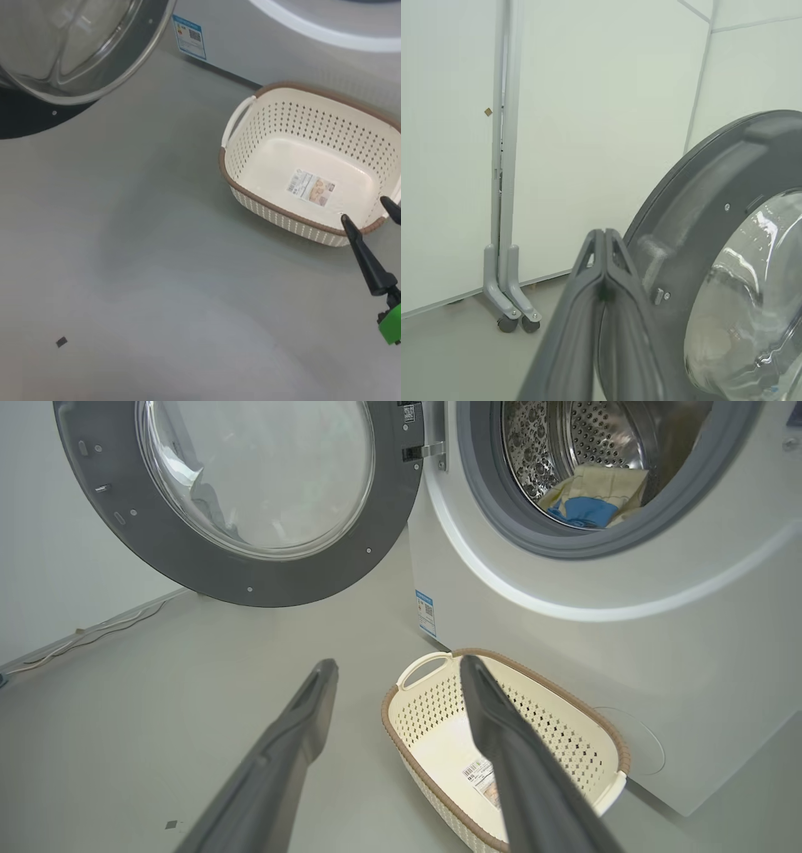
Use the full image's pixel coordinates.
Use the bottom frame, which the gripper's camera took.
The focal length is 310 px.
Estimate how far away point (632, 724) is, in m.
0.384
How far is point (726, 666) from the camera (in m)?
0.271
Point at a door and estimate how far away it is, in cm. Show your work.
Location: (187, 557)
Edge pixels: (91, 503), (412, 503)
Size in the image = 412 - 91 = 321 px
Physical size ≈ 41.3 cm
Distance = focal length · physical size / size in the image = 310 · 41.3 / 321 = 39.9 cm
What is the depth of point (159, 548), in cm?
39.5
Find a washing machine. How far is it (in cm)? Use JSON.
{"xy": [563, 652], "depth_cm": 42.9}
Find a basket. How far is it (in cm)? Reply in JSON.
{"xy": [577, 740], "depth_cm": 41.6}
